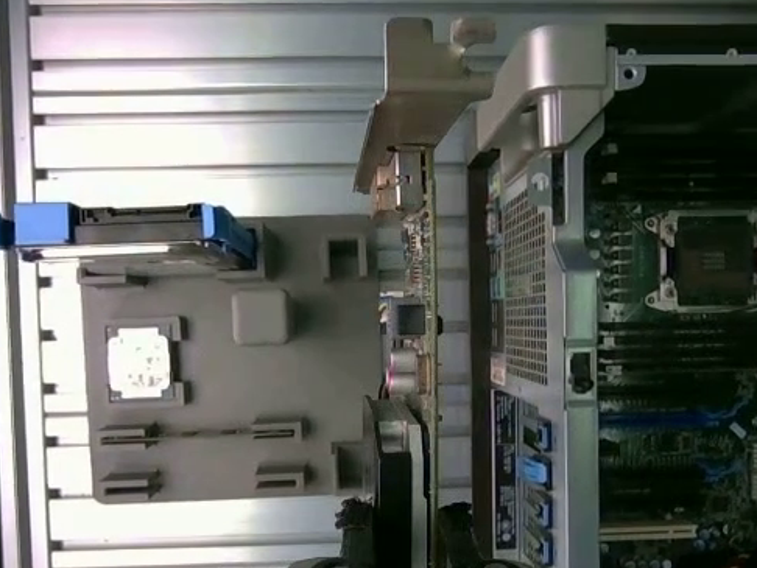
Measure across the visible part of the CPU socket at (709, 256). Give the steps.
True size ≈ 7.5 cm
Endpoints: (709, 210), (709, 312)
Size in pixels = 312 - 210 = 102 px
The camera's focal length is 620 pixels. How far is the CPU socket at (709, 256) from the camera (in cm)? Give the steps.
Depth = focal length * true size / size in pixels = 620 * 7.5 / 102 = 45.6 cm
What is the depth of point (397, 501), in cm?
14.7
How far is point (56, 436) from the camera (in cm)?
46.6
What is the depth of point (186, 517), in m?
0.470
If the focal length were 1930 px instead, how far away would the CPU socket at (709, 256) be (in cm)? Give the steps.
Depth = focal length * true size / size in pixels = 1930 * 7.5 / 102 = 141.9 cm
